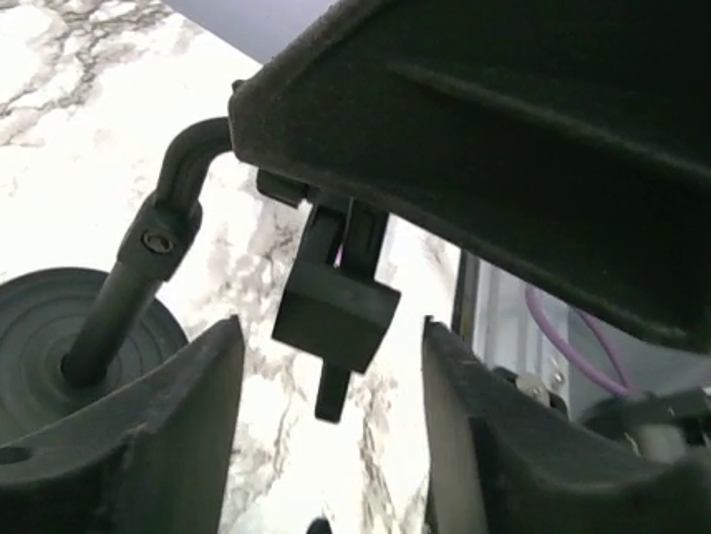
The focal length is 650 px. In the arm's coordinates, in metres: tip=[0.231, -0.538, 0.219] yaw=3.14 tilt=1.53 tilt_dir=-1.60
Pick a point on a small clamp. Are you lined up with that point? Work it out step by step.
Small clamp: at (340, 324)
Going straight down, the gripper lands at: (331, 338)
Offset right in the picture ≈ -0.004 m
Offset up in the picture ≈ -0.003 m
Picture right, in the arm's axes = (cos(yaw), sin(yaw)) = (cos(3.14), sin(3.14)) = (-1.000, 0.002)
Picture up, in the arm's axes = (-sin(yaw), cos(yaw)) = (-0.002, -1.000)
Move = offset right × picture right + offset up × picture up = -0.004 × (-1.000, 0.002) + (-0.003) × (-0.002, -1.000) = (0.004, 0.003) m
Goal = tip + move = (0.231, -0.538) + (0.004, 0.003) = (0.235, -0.535) m
Length of the move = √(0.004² + 0.003²) = 0.005 m
Lined up (within 0.02 m)? 0.005 < 0.02, so yes
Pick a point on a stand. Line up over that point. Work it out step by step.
Stand: at (141, 274)
Going straight down, the gripper lands at: (331, 338)
Offset right in the picture ≈ -0.035 m
Offset up in the picture ≈ 0.048 m
Picture right, in the arm's axes = (cos(yaw), sin(yaw)) = (cos(3.14), sin(3.14)) = (-1.000, 0.002)
Picture up, in the arm's axes = (-sin(yaw), cos(yaw)) = (-0.002, -1.000)
Move = offset right × picture right + offset up × picture up = -0.035 × (-1.000, 0.002) + 0.048 × (-0.002, -1.000) = (0.035, -0.048) m
Goal = tip + move = (0.231, -0.538) + (0.035, -0.048) = (0.266, -0.586) m
Length of the move = √(0.035² + (-0.048)²) = 0.059 m
Lined up before moving (within 0.02 m)? 0.059 ≥ 0.02, so no
